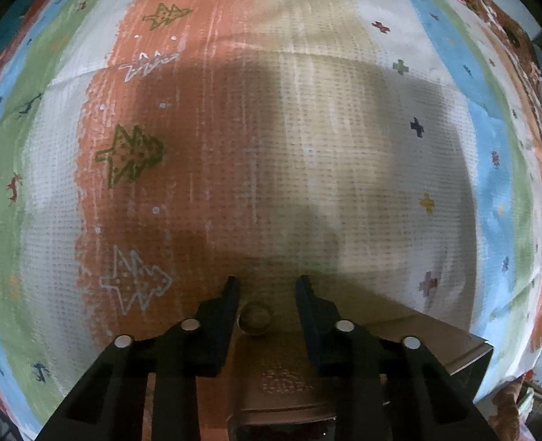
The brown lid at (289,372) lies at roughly 79 millimetres from the camera.
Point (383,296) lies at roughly 124 millimetres from the camera.
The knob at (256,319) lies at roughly 114 millimetres from the camera.
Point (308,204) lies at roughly 119 millimetres from the camera.
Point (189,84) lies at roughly 111 millimetres from the camera.
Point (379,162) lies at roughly 127 millimetres from the camera.
